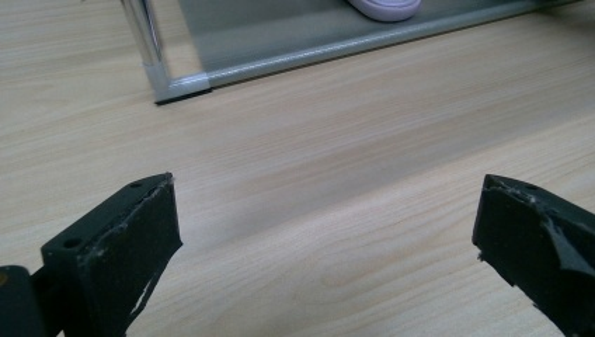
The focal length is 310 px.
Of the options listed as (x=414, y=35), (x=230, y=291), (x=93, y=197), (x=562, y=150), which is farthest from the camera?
(x=414, y=35)

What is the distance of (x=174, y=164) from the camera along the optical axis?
0.562 ft

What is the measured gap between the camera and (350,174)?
0.170 m

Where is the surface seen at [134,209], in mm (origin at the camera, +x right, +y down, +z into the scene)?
(-39, 10, 72)

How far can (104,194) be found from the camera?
0.159 metres

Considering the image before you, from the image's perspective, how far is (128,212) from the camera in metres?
0.070

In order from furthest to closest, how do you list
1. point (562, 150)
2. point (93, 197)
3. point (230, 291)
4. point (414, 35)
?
1. point (414, 35)
2. point (562, 150)
3. point (93, 197)
4. point (230, 291)

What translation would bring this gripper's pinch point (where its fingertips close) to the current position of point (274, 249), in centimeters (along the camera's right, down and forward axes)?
(-2.1, 3.1, 3.1)

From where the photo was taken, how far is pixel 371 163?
175 millimetres

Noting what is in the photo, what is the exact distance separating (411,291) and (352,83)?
0.140m

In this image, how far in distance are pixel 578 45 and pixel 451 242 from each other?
231mm

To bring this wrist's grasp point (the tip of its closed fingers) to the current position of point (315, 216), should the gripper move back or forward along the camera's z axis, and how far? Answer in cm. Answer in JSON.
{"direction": "forward", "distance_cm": 4.1}

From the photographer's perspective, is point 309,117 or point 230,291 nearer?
point 230,291

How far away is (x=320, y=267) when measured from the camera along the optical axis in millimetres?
140

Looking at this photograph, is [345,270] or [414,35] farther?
[414,35]

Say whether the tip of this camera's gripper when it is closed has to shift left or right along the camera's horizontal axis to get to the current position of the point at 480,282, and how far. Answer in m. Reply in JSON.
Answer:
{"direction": "right", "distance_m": 0.074}

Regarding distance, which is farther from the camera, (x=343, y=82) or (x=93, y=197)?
(x=343, y=82)

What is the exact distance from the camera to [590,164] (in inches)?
7.03

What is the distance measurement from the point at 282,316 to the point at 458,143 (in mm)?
142

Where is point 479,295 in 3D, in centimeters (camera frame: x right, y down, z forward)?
(8.1, 5.6, 13.5)

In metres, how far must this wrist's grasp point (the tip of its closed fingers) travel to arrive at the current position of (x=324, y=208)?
0.046

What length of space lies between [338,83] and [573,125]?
0.155m

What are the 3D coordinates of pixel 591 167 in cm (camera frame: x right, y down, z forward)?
(17.2, -0.1, 17.7)

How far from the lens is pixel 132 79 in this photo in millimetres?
213

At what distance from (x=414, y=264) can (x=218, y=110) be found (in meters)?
0.145

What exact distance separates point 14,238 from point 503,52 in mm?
339

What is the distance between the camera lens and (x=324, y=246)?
5.75 inches
